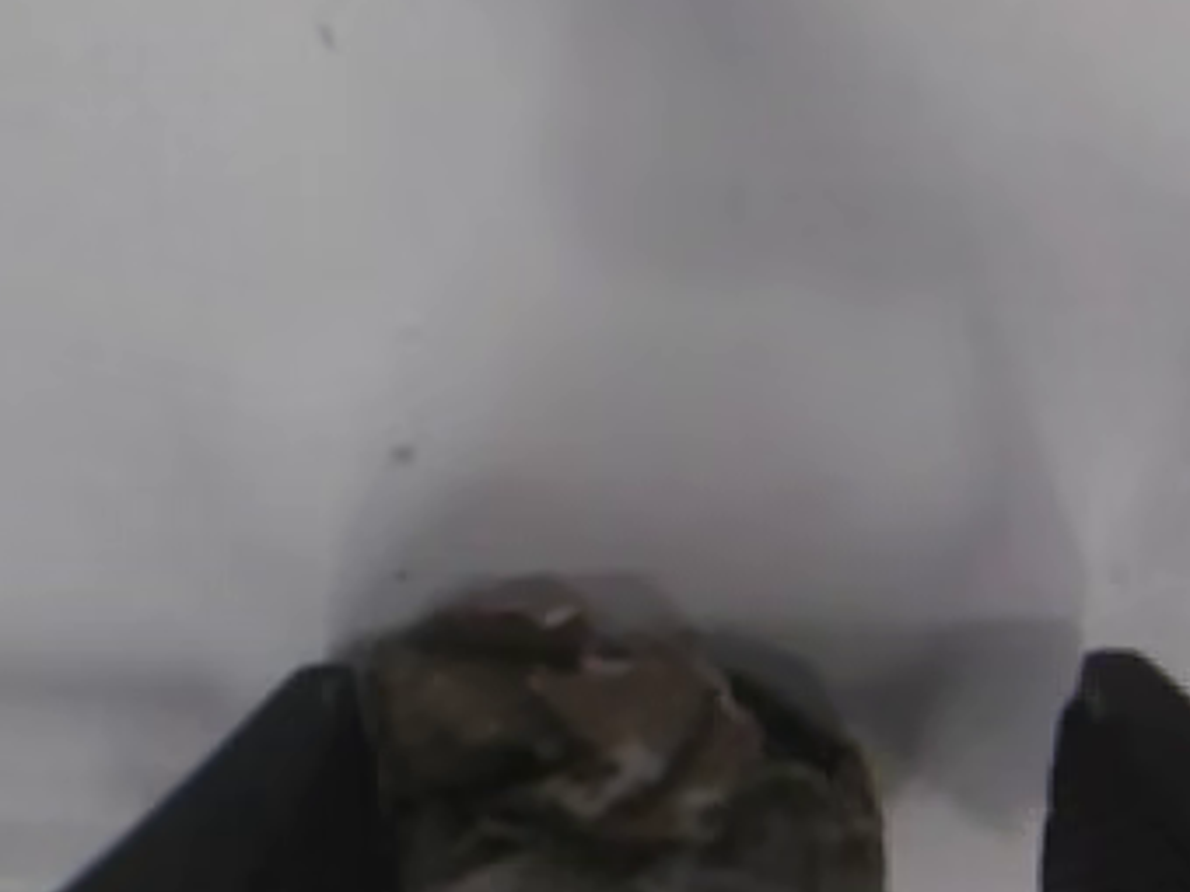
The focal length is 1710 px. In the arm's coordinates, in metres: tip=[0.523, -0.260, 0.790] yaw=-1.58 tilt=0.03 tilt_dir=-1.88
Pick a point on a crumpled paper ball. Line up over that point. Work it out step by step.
Crumpled paper ball: at (610, 890)
Going straight down, the gripper lands at: (704, 712)
Gap right in the picture ≈ -0.007 m
Gap up in the picture ≈ -0.001 m
Picture right, in the arm's axes = (cos(yaw), sin(yaw)) = (cos(-1.58), sin(-1.58)) = (-0.009, -1.000)
Picture up, in the arm's axes = (-sin(yaw), cos(yaw)) = (1.000, -0.009)
Move = gap right * picture right + gap up * picture up = -0.007 * (-0.009, -1.000) + (-0.001) * (1.000, -0.009) = (-0.001, 0.007) m
Target = tip + move = (0.523, -0.260) + (-0.001, 0.007) = (0.522, -0.253) m
Distance to move = sqrt((-0.001)^2 + 0.007^2) = 0.007 m
Lined up to begin with (within 0.02 m)? 0.007 < 0.02, so yes
